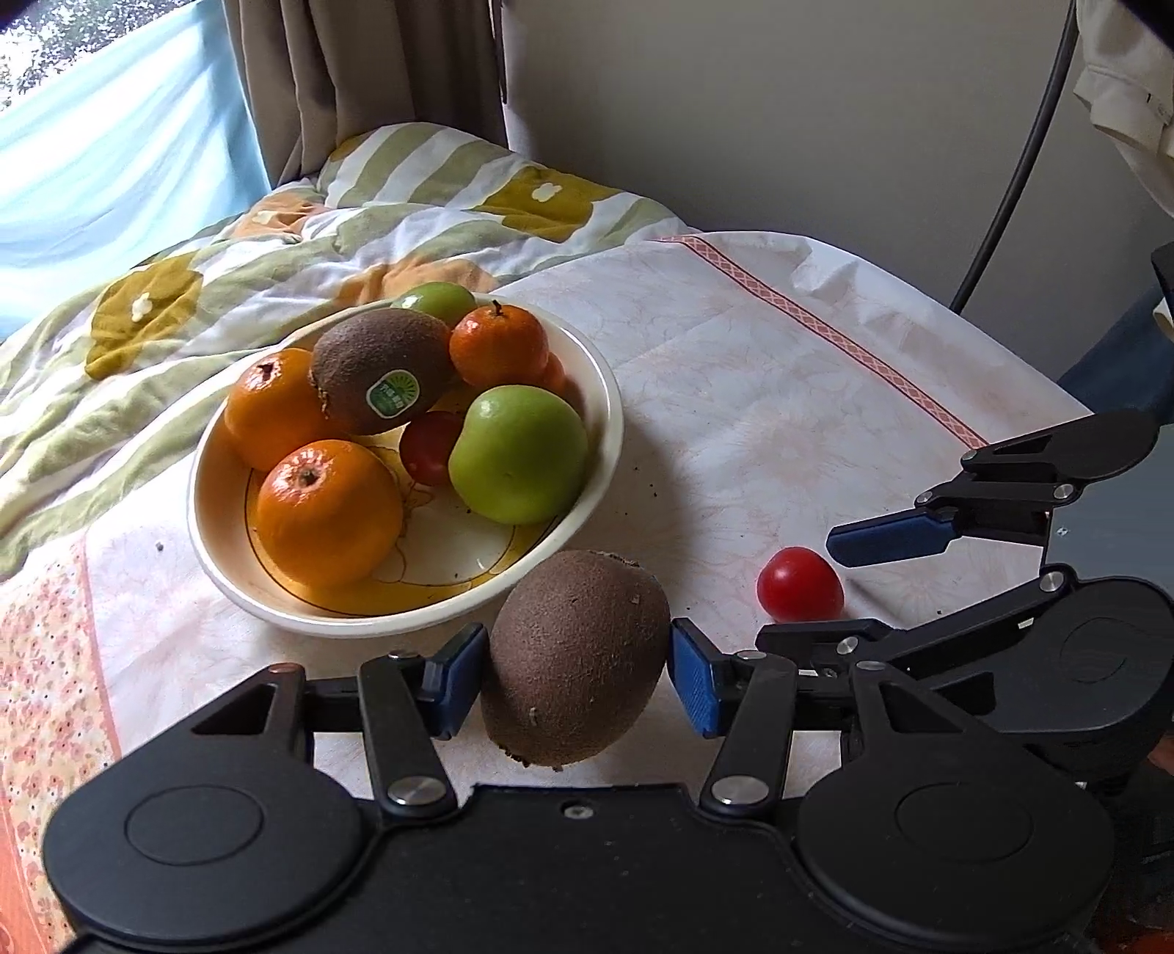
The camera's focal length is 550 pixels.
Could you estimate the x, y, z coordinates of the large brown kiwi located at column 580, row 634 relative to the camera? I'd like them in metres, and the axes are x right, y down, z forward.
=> [0.000, 0.031, 0.132]
